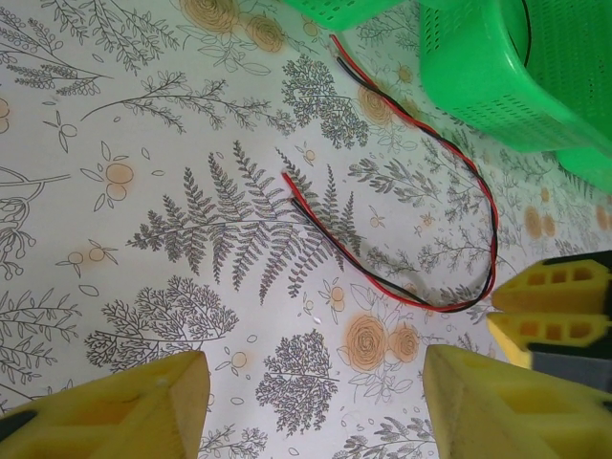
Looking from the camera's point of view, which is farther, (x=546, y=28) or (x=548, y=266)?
(x=546, y=28)

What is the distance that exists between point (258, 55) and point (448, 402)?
243 mm

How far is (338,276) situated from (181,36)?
18.3 centimetres

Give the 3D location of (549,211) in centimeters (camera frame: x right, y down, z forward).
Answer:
(30.2, -2.3, 46.4)

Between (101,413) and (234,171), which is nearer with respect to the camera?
(101,413)

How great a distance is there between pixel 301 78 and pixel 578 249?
17.71 inches

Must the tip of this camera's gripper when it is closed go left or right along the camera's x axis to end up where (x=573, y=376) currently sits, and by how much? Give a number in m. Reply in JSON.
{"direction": "right", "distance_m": 0.127}

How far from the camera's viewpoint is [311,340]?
243mm

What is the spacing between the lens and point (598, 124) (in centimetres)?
40.0

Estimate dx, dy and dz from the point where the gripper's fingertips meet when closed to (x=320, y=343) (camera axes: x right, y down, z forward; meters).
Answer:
(0.006, 0.041, 0.153)

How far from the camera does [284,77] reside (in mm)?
263

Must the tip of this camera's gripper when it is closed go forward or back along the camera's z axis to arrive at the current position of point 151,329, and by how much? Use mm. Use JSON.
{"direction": "forward", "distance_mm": 97}

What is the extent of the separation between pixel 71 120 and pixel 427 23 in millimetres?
307

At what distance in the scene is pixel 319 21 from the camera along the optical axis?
277mm

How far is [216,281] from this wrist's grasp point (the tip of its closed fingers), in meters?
0.132

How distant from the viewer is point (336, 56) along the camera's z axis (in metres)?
0.295

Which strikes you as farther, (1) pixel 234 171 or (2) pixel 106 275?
(1) pixel 234 171

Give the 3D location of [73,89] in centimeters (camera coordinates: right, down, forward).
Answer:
(-12.0, -7.1, 18.7)

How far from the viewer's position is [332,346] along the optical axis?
0.252 m

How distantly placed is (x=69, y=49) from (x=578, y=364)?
0.296 metres

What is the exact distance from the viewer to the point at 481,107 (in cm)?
32.4

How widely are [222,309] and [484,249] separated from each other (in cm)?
27.5

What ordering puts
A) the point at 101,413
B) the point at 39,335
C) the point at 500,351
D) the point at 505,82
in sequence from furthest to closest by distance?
1. the point at 500,351
2. the point at 505,82
3. the point at 39,335
4. the point at 101,413

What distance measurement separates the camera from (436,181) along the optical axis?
343mm

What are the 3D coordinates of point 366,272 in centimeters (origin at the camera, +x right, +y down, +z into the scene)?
(4.2, 3.1, 27.3)

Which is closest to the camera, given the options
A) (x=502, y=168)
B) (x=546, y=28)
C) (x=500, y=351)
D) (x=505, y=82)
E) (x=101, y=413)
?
(x=101, y=413)

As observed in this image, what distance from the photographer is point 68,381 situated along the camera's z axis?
6.63 inches
